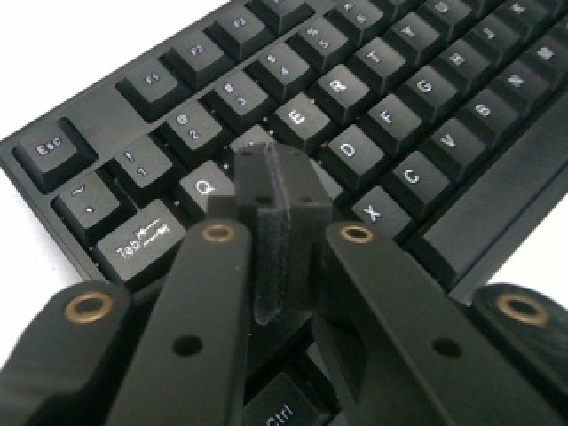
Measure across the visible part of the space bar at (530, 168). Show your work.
Real span ≈ 1.5 cm
Edges: (510, 148), (545, 183)
Span in pixels = √((545 - 510)² + (183 - 148)²) = 49 px
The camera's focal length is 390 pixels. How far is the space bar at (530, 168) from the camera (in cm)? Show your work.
Distance from the camera = focal length × real span / span in pixels = 390 × 1.5 / 49 = 11.9 cm
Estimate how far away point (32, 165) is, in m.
0.111
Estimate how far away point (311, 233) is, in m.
0.082
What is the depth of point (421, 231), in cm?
11.4
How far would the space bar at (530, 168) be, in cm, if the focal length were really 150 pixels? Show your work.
Distance from the camera = focal length × real span / span in pixels = 150 × 1.5 / 49 = 4.6 cm
